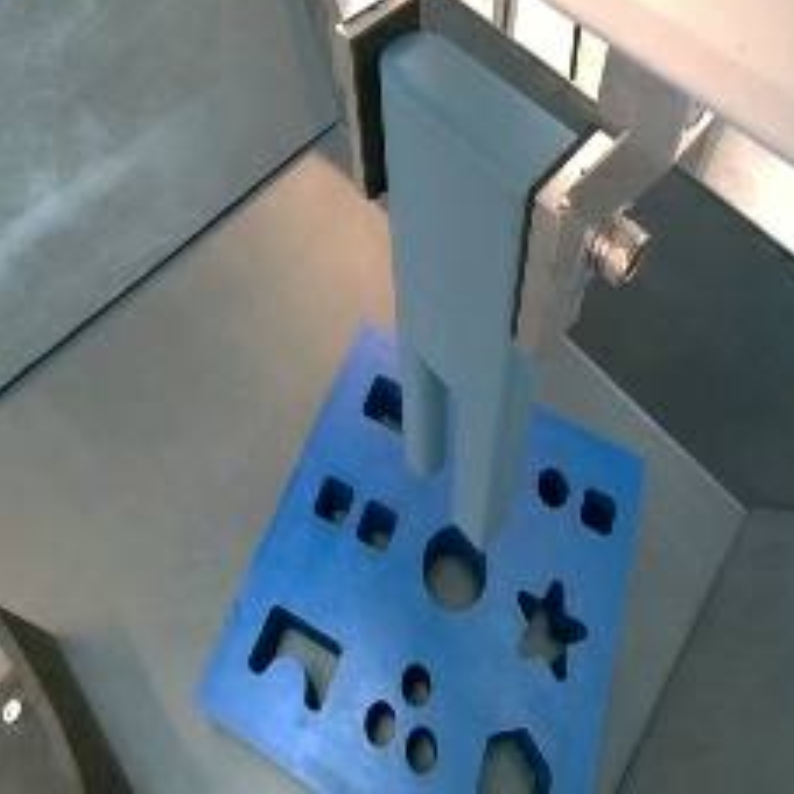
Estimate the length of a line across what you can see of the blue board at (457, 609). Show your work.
True size ~ 22.6 cm
Edge pixels: (274, 525), (607, 678)
Size in pixels = sqrt((607 - 274)**2 + (678 - 525)**2) = 366 px
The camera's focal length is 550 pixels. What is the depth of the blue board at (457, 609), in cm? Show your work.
Depth = focal length * true size / size in pixels = 550 * 22.6 / 366 = 34.0 cm
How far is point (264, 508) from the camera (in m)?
0.422
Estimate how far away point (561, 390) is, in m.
0.475
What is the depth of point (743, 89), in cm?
6.8
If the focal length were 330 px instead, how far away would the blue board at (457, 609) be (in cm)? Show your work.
Depth = focal length * true size / size in pixels = 330 * 22.6 / 366 = 20.4 cm
